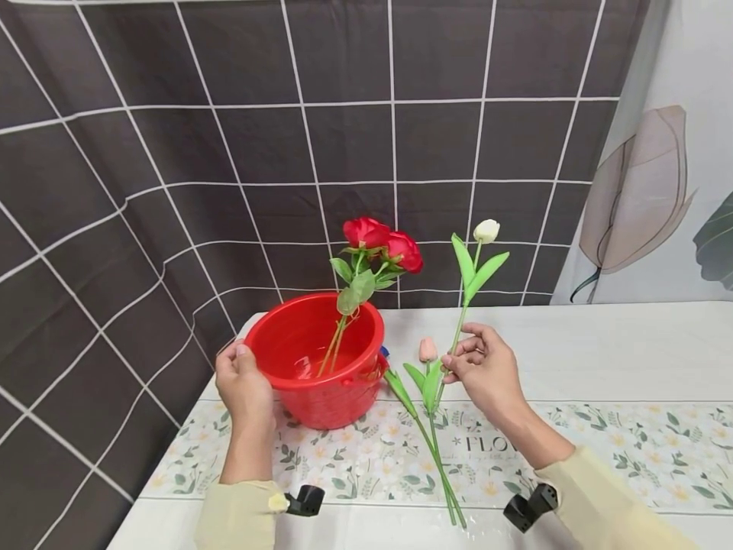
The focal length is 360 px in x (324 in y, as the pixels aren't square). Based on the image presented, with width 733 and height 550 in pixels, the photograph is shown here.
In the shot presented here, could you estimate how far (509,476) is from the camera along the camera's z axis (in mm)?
448

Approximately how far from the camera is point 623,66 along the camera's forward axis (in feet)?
1.412

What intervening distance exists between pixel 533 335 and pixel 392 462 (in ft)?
1.147

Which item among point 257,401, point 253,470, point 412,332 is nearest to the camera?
point 253,470

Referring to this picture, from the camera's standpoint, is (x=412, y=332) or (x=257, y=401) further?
(x=412, y=332)

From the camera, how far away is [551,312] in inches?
26.50

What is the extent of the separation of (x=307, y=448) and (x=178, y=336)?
11.44 inches

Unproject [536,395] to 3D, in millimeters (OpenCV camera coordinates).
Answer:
(266, 210, 543)

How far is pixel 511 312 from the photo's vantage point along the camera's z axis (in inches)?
27.24

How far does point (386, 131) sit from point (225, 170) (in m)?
0.258

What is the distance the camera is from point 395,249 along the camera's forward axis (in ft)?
1.884

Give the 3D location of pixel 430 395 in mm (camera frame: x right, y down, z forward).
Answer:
(98, 205, 542)

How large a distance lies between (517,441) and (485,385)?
64mm

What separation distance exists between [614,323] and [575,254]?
16.6 centimetres

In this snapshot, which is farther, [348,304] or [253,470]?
[348,304]

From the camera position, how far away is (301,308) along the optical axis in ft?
1.833

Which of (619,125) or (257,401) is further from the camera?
(619,125)

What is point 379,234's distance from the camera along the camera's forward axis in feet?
1.806

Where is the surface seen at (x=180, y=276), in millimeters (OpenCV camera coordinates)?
(-319, 3, 649)

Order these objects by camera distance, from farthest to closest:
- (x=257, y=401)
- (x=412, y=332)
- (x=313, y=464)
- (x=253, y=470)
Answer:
(x=412, y=332), (x=313, y=464), (x=257, y=401), (x=253, y=470)

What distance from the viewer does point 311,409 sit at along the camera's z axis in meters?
0.530

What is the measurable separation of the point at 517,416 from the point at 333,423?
0.955 ft

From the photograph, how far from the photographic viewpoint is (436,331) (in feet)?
2.262
